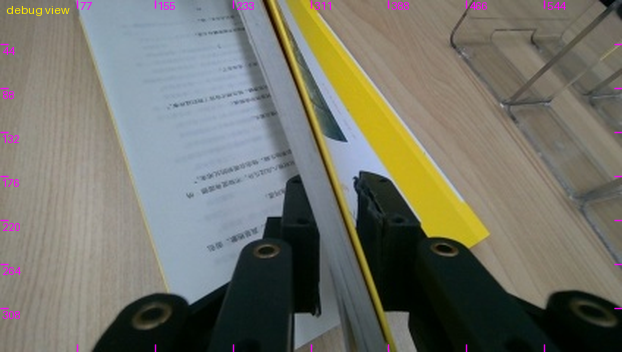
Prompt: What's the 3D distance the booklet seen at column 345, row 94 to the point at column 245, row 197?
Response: 0.100m

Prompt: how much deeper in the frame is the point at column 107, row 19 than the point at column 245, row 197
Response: 0.044m

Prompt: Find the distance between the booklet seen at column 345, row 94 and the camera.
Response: 0.207m

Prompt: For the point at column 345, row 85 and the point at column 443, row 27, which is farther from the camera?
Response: the point at column 443, row 27

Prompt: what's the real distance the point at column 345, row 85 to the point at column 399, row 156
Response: 0.060m

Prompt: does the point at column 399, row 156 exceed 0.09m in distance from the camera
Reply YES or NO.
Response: YES

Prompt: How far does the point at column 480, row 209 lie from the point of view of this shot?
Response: 0.185m

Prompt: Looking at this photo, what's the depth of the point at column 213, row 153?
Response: 0.163m

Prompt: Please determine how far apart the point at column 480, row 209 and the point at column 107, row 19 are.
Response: 0.253m

